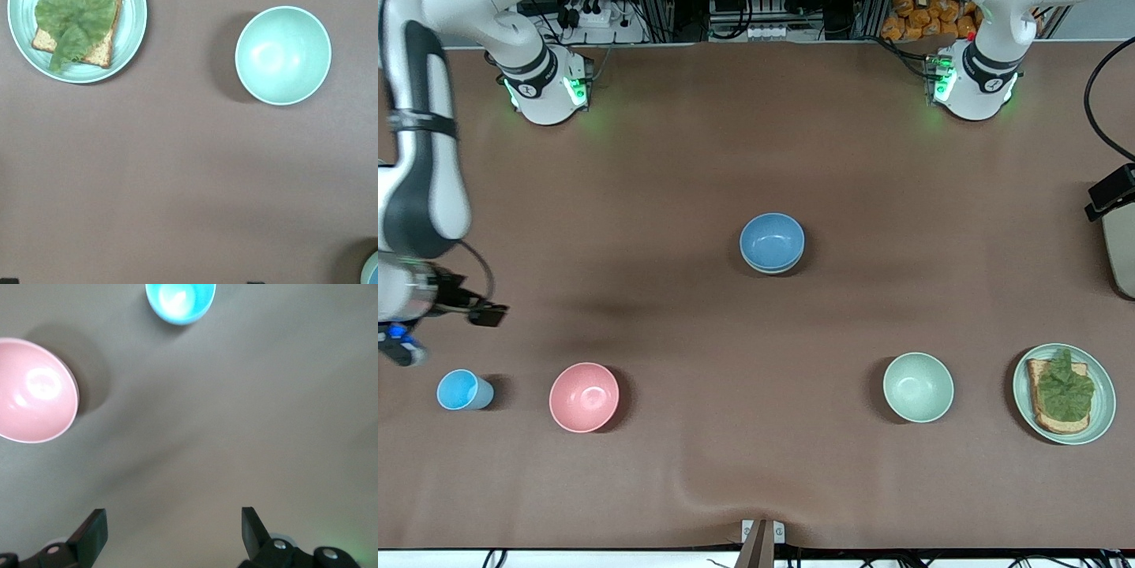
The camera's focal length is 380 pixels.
### distance camera the spot at (64, 88)
Say it as you would aloud.
five hundred seventy-six millimetres

### Let me know the depth of the spot at (293, 121). Say it as you would aloud.
six hundred eighteen millimetres

### Could you estimate how far the green bowl at pixel (373, 273) is from the camera? Say it as you would aloud.
six hundred three millimetres

### How far from the camera would you say the spot at (150, 256) is? Say it as you would aloud.
six hundred twenty-one millimetres

